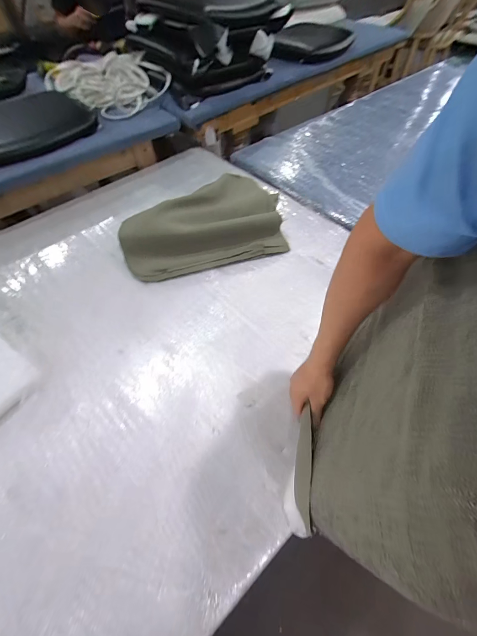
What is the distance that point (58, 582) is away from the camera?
42.8cm

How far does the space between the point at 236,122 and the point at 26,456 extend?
1426 mm

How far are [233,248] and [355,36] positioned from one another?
5.033 ft

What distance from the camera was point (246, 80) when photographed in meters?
1.20

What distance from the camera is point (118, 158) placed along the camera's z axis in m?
1.05

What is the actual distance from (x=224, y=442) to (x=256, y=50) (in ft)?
4.99

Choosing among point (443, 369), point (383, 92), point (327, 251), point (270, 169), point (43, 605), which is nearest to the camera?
point (443, 369)

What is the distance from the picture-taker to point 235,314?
69.8 centimetres

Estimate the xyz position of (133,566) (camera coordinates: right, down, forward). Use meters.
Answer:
(-0.170, 0.402, 0.438)

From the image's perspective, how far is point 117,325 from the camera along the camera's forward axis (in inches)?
27.12

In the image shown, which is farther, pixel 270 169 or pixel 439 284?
pixel 270 169

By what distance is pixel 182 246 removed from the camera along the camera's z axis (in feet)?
2.58

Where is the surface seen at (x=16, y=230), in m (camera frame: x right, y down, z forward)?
(-0.756, -0.298, 0.922)

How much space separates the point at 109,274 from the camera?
78.2 centimetres

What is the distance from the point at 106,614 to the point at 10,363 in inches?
19.64

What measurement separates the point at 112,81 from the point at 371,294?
1336 millimetres

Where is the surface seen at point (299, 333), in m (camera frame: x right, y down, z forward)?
(0.150, 0.039, 0.673)

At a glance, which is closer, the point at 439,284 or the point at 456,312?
the point at 456,312

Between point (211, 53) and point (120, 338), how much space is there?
1112 mm

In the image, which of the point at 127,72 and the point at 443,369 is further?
the point at 127,72

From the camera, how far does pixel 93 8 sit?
1.34m

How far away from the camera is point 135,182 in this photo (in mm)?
1012

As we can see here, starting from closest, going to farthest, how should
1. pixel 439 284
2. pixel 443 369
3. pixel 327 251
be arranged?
1. pixel 443 369
2. pixel 439 284
3. pixel 327 251
